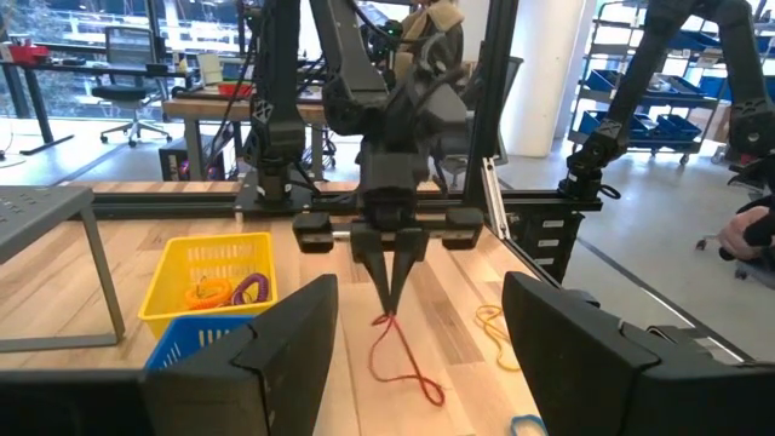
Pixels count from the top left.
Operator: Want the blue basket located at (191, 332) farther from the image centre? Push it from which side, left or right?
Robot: right
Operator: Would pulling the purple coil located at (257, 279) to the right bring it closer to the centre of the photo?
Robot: yes
